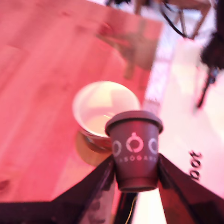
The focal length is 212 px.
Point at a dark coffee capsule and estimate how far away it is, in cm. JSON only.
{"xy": [135, 149], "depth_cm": 10.7}
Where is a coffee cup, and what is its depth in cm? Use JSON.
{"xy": [104, 109], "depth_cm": 31.5}
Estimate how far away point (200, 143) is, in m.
0.340
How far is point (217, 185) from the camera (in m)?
0.308
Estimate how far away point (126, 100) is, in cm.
29.2
